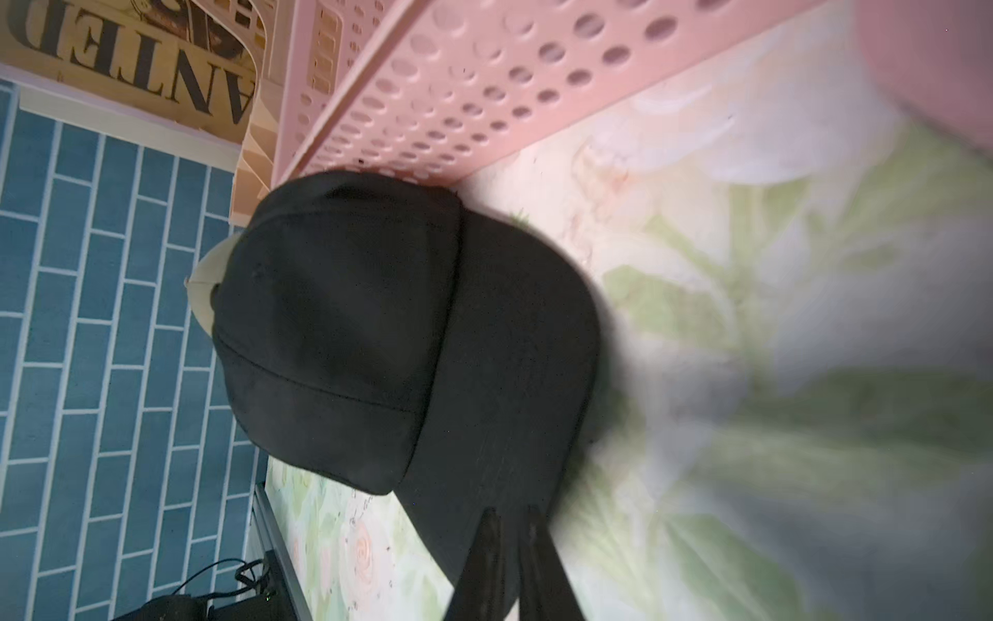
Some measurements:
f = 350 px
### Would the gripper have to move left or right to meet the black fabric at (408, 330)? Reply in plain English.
From the hand's current position, the black fabric at (408, 330) is to the left.

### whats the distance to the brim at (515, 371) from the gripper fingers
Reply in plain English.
The gap between the jaw tips and the brim at (515, 371) is about 5.8 centimetres.

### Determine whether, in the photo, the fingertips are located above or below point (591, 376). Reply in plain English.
The fingertips appear below point (591, 376) in the photo.

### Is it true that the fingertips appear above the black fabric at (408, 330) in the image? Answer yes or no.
No.

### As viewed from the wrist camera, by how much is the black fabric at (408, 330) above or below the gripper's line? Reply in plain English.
Aligning the fingers with the black fabric at (408, 330), as seen in the wrist camera, takes a vertical move of 1.3 centimetres up.

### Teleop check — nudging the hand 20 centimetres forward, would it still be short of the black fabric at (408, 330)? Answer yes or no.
no

